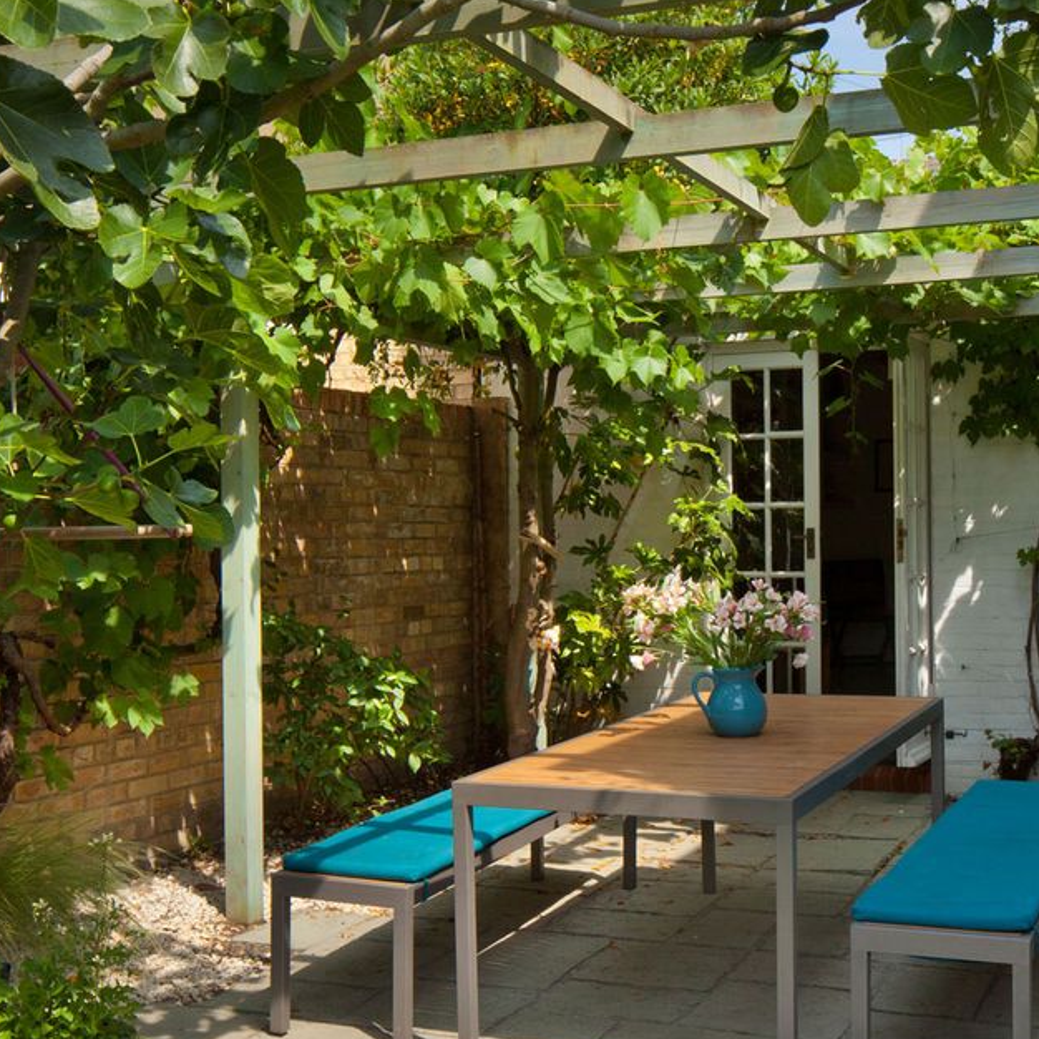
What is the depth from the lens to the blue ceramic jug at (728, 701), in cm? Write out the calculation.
Edges: (691, 695), (765, 695)
Real size across the line of sight ~ 22.6 cm
Size in the image = 765 - 691 = 74 px
Focal length ~ 1590 px
Distance = focal length * real size / size in the image = 1590 * 22.6 / 74 = 485.6 cm
